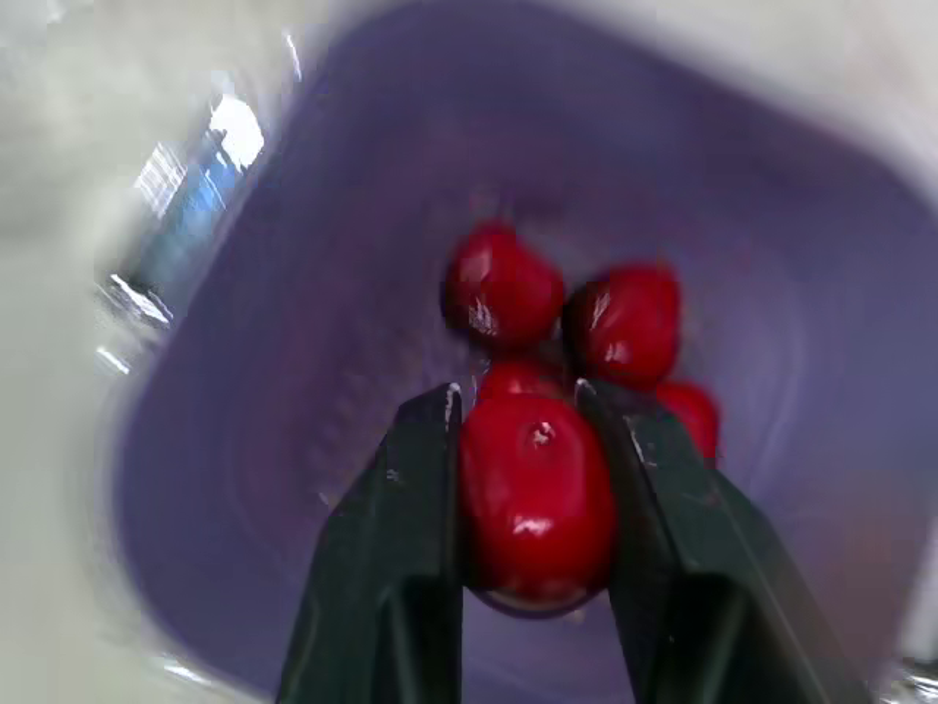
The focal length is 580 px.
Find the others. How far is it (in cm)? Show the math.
Position in the image: (499, 286)
Endpoints: (450, 258), (554, 324)
Size in the image = √((554 − 450)² + (324 − 258)²) = 123 px
True size ≈ 3.1 cm
Depth = focal length × true size / size in the image = 580 × 3.1 / 123 = 14.6 cm
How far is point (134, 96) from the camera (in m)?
0.18
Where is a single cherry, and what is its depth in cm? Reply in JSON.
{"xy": [535, 497], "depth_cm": 7.1}
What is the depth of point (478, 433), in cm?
7.9
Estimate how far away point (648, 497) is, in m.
0.06
